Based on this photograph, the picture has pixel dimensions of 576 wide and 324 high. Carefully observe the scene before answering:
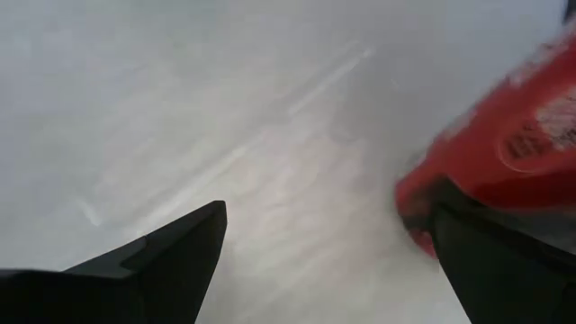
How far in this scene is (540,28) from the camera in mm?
248

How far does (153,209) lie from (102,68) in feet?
0.303

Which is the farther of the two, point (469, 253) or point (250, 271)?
point (250, 271)

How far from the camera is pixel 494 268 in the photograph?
0.073m

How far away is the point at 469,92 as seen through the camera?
8.02 inches

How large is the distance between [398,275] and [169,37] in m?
0.192

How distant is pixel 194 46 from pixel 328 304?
16.7 cm

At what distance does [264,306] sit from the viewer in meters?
0.129

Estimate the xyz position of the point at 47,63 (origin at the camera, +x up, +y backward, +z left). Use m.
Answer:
(0.057, -0.163, 0.138)

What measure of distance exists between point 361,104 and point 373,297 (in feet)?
0.365

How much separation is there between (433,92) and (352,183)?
95mm

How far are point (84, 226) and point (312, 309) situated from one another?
0.362 ft

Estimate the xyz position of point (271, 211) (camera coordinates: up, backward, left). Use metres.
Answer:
(-0.024, -0.147, 0.010)

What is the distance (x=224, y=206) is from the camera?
10.8cm

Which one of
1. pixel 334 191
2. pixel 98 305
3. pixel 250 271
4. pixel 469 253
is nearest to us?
pixel 98 305

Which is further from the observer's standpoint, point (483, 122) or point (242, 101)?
point (242, 101)

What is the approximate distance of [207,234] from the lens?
0.090 meters

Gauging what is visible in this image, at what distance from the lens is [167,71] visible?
0.173 m

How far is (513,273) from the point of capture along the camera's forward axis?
67 mm

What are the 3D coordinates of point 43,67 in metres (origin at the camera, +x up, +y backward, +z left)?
(0.055, -0.162, 0.139)

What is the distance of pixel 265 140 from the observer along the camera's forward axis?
163mm

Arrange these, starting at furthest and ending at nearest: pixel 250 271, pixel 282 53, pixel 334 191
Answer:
1. pixel 282 53
2. pixel 334 191
3. pixel 250 271
